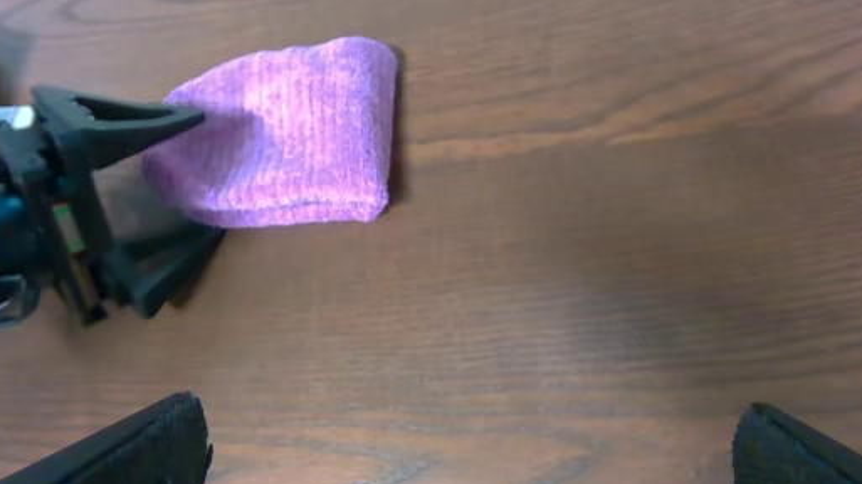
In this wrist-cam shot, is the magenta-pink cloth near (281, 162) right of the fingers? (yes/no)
No
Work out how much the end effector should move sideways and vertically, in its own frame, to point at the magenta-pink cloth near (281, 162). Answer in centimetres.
Left by 11.6 centimetres; down by 2.3 centimetres
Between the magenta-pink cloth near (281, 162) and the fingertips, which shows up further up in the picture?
The magenta-pink cloth near (281, 162)
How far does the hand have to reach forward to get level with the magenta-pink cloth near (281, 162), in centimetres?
25.6 centimetres
